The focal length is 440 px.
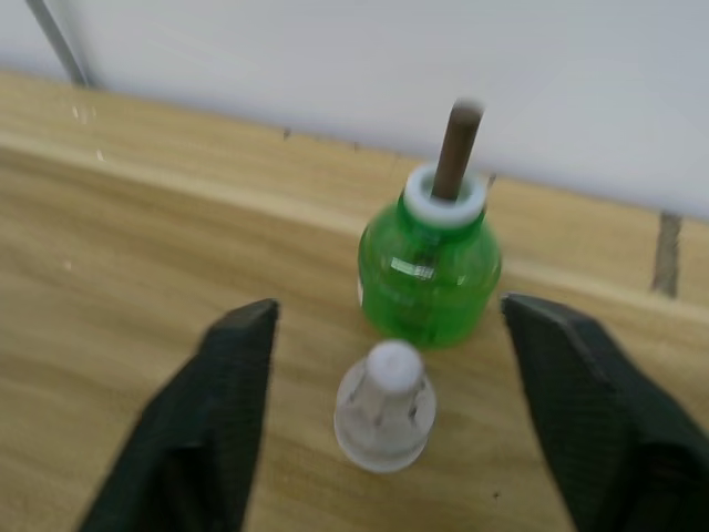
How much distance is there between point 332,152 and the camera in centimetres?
21.7

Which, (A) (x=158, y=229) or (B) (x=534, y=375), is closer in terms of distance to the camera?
(B) (x=534, y=375)

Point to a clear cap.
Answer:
(382, 408)

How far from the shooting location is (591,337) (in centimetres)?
7.5

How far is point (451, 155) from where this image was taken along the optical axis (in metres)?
0.10

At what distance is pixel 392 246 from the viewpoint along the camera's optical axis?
124 mm

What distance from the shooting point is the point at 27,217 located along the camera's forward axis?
0.623 feet

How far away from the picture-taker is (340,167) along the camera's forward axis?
0.21 m

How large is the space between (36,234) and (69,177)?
0.121 feet

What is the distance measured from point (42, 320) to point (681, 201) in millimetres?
253

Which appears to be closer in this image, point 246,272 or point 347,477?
point 347,477

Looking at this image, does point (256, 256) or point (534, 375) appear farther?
point (256, 256)

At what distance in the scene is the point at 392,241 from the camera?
0.408ft

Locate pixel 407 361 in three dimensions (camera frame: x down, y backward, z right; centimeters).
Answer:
(2.3, -10.3, 1.3)

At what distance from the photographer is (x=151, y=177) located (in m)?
0.21

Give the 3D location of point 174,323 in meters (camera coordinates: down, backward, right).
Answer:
(0.022, -0.158, -0.066)

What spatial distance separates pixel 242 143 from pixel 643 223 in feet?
0.63

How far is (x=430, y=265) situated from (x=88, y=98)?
0.746 ft
